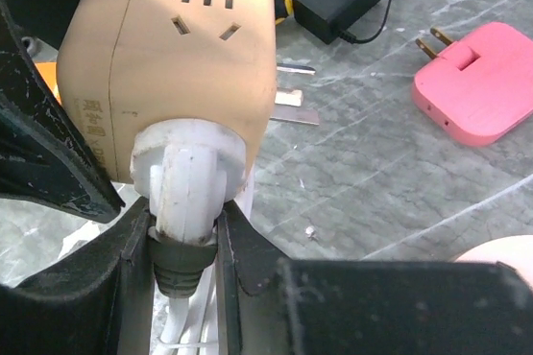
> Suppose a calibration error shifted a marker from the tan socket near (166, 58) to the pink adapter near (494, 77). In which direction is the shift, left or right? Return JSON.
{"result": "right"}
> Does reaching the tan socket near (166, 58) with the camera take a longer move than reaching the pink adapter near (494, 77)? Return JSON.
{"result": "no"}
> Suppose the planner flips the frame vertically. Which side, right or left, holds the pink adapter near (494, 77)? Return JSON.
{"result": "right"}
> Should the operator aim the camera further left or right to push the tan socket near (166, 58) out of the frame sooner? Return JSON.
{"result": "right"}
